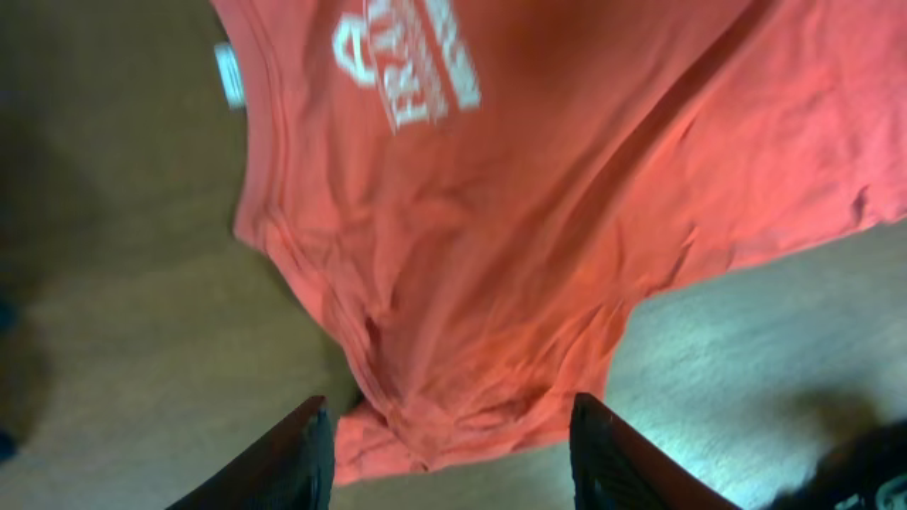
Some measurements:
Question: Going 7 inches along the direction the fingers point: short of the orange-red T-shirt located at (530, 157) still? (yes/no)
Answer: Yes.

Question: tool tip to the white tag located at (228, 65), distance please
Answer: ~28.3 centimeters.

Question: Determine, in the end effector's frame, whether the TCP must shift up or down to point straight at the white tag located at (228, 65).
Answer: Up.

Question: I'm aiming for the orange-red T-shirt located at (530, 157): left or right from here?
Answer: Right.

